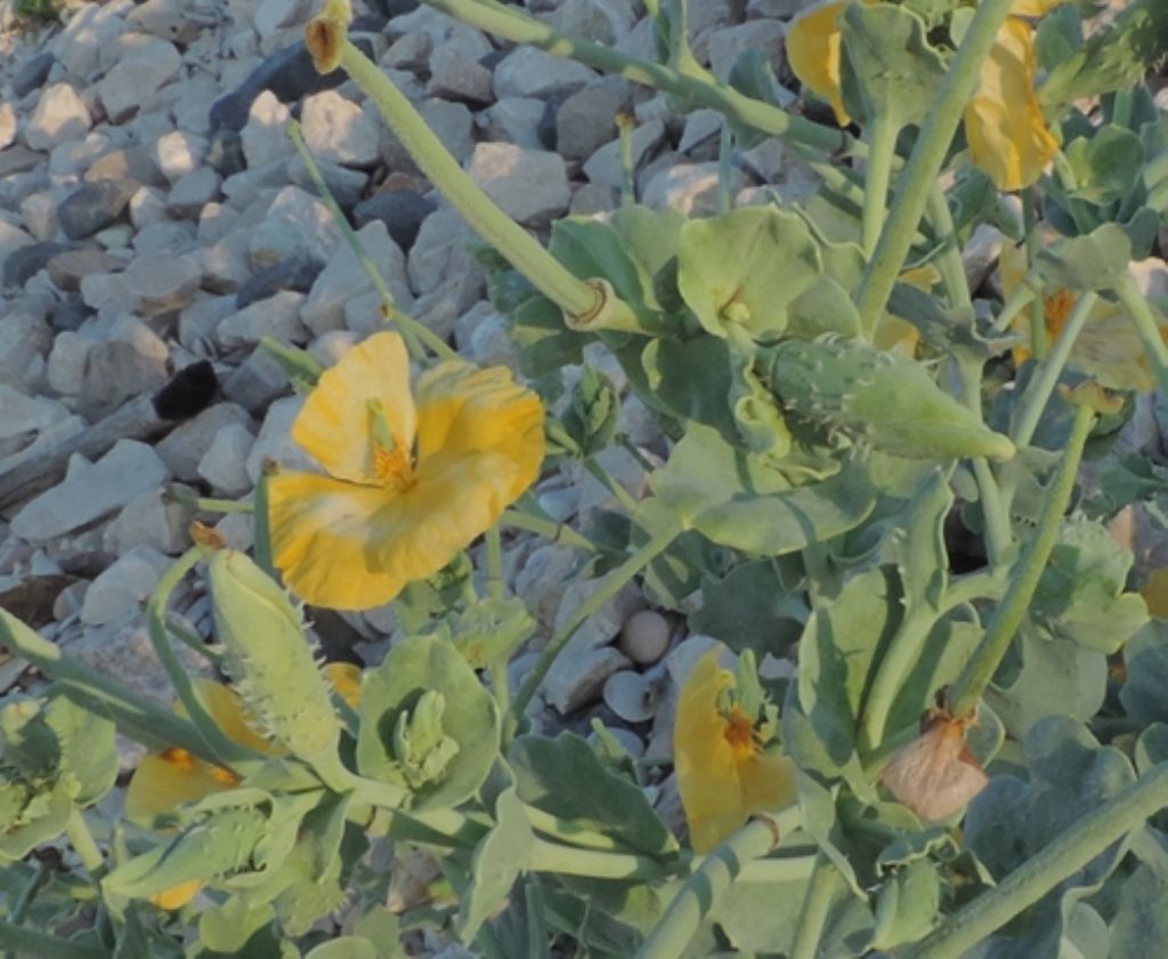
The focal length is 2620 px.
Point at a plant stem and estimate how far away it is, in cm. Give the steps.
Position in the image: (1022, 575)
Endpoints: (959, 718), (1092, 410)
Apparent size = √((1092 − 959)² + (718 − 410)²) = 335 px
Physical size ≈ 7.2 cm
Depth = focal length × physical size ÷ apparent size = 2620 × 7.2 ÷ 335 = 56.3 cm
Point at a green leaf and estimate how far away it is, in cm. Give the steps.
Position in the image: (757, 496)
Endpoints: (649, 477), (862, 520)
Apparent size = √((862 − 649)² + (520 − 477)²) = 217 px
Physical size ≈ 4.8 cm
Depth = focal length × physical size ÷ apparent size = 2620 × 4.8 ÷ 217 = 58.0 cm
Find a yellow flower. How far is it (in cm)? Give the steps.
Position in the image: (399, 472)
Endpoints: (285, 574), (509, 373)
Apparent size = √((509 − 285)² + (574 − 373)²) = 301 px
Physical size ≈ 7.0 cm
Depth = focal length × physical size ÷ apparent size = 2620 × 7.0 ÷ 301 = 60.9 cm
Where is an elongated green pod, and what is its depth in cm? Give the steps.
Position in the image: (877, 400)
Endpoints: (761, 353), (1013, 453)
Apparent size = √((1013 − 761)² + (453 − 353)²) = 271 px
Physical size ≈ 5.4 cm
Depth = focal length × physical size ÷ apparent size = 2620 × 5.4 ÷ 271 = 52.2 cm
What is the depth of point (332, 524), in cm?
60.1
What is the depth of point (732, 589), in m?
0.756
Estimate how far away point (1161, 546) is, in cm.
87.3
